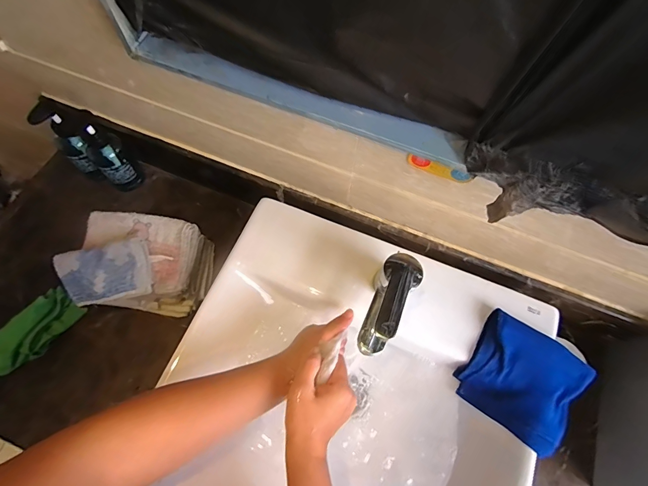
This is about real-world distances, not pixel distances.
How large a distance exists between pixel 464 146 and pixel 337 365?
0.867 feet

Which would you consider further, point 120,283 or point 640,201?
point 120,283

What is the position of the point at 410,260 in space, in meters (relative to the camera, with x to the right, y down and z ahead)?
(0.099, 0.020, 0.422)

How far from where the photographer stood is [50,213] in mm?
691

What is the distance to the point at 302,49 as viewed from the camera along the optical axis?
0.364 meters

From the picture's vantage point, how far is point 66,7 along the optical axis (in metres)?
0.476

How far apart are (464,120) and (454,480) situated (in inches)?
16.93

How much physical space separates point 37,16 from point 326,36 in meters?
0.459

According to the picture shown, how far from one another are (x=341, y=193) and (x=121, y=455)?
1.383 ft

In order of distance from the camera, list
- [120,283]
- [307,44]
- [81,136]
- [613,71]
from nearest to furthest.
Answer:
[613,71] < [307,44] < [120,283] < [81,136]

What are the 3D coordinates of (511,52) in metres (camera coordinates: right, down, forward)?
(0.140, -0.143, 0.279)

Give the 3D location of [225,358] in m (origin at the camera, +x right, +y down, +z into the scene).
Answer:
(-0.134, 0.157, 0.504)

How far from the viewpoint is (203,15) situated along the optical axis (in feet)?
1.195

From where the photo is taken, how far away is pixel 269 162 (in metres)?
0.591

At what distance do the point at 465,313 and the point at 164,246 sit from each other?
18.30 inches

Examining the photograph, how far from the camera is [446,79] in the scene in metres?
0.322

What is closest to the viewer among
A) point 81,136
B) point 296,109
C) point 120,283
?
point 296,109

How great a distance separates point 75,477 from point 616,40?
1.577 ft

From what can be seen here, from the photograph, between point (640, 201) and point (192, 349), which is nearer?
point (640, 201)

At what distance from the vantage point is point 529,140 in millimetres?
320

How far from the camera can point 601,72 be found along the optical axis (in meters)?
0.248

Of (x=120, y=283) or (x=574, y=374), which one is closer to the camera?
(x=574, y=374)

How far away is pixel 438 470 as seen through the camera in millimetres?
478
